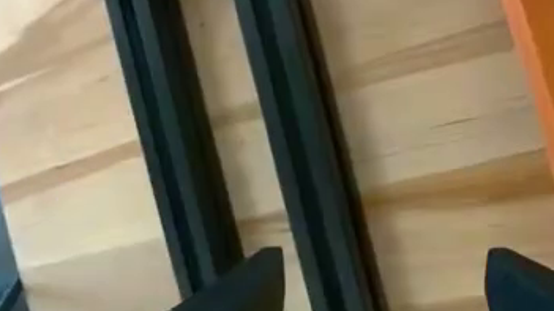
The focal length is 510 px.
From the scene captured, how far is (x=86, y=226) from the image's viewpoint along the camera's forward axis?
0.823ft

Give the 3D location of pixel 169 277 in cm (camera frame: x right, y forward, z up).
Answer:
(-4.6, 22.9, -5.4)

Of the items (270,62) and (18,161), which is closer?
(270,62)

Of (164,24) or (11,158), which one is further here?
(11,158)

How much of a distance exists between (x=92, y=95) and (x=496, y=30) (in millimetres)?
175

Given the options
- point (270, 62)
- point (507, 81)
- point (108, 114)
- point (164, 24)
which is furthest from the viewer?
point (108, 114)

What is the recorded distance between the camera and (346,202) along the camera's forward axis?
176mm

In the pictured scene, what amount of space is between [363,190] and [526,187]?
0.182 ft

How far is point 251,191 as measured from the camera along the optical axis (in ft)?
0.674

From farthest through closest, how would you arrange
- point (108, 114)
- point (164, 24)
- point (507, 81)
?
point (108, 114), point (164, 24), point (507, 81)

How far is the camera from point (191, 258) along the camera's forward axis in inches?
8.00

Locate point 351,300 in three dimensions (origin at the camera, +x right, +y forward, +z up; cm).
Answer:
(2.5, 16.9, -4.9)

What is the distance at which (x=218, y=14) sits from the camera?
20.7 cm

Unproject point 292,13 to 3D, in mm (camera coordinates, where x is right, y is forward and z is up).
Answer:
(6, 176, 48)

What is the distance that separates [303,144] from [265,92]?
0.073 ft

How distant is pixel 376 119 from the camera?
178 millimetres

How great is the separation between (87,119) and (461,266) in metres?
0.176

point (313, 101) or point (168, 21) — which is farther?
point (168, 21)

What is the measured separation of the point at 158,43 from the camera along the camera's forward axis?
0.203m

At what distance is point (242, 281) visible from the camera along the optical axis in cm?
8.7

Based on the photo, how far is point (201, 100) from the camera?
0.698ft

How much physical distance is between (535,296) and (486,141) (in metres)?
0.089

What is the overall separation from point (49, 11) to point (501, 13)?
200 millimetres
